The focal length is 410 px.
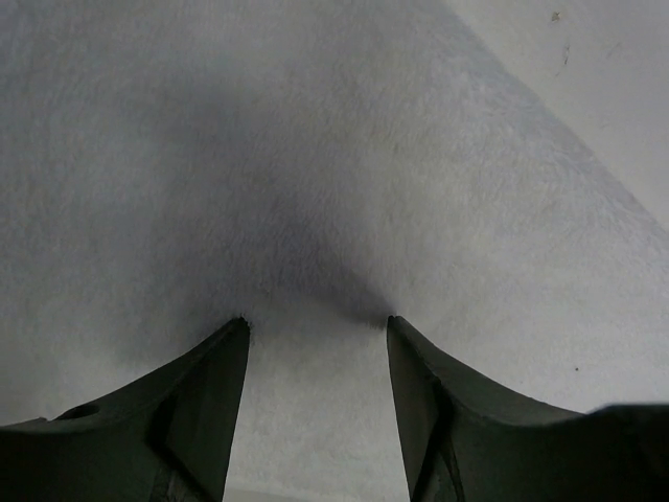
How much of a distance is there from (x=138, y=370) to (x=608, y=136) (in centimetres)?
19.1

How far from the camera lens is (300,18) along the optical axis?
0.340ft

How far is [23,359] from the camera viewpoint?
0.455ft

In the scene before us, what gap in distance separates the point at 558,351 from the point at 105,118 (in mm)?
213

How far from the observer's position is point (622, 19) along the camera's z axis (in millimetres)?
122

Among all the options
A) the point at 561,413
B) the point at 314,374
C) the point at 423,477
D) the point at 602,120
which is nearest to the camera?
the point at 561,413

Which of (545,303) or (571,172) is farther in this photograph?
(545,303)

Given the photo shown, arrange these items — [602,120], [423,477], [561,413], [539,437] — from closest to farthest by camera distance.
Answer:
[539,437] < [561,413] < [423,477] < [602,120]

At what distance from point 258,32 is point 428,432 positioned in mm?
105

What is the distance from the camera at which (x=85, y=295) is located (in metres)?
0.131

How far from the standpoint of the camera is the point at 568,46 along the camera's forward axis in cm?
12.2

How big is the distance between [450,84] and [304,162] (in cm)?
4.9

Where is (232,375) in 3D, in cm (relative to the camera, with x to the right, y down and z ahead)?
(-3.3, 3.7, 12.5)

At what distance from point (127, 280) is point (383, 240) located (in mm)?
86

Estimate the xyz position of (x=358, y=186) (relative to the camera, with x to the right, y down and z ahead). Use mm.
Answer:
(5, -22, 132)

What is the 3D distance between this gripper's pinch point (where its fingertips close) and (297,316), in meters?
0.010

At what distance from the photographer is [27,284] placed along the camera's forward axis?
0.411ft

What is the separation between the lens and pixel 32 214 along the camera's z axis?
0.115 m

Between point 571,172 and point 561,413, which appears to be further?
point 571,172

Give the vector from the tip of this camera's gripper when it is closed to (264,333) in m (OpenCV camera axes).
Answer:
(-0.021, 0.005, 0.007)

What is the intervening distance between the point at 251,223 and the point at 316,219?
21 mm

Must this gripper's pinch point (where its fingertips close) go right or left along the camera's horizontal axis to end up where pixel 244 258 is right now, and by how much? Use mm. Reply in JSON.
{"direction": "left", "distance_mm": 24}

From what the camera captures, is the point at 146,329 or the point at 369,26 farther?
the point at 146,329

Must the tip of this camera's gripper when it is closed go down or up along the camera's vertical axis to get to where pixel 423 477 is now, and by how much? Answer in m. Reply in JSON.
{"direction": "down", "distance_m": 0.029}

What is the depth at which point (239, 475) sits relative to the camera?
19.8 cm

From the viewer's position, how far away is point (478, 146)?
0.133m

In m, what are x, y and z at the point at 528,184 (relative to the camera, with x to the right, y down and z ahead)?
(0.067, -0.025, 0.145)
